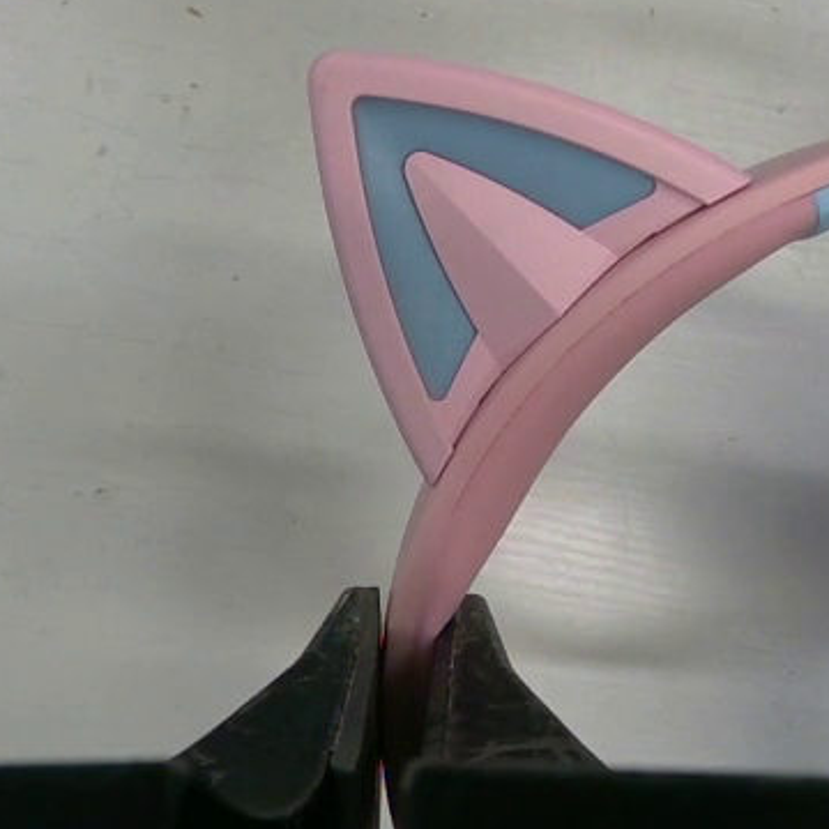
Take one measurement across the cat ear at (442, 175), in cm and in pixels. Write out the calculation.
Actual span: about 4.0 cm
Edge pixels: (329, 56), (567, 307)
Apparent span = sqrt((567 - 329)^2 + (307 - 56)^2) = 346 px
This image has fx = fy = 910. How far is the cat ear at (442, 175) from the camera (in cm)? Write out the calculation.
Distance from the camera = focal length * actual span / apparent span = 910 * 4.0 / 346 = 10.5 cm
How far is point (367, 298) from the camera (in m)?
0.112
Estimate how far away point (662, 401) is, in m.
0.261
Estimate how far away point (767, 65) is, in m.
0.240
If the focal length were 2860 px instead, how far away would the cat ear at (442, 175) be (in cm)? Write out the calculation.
Distance from the camera = focal length * actual span / apparent span = 2860 * 4.0 / 346 = 33.1 cm
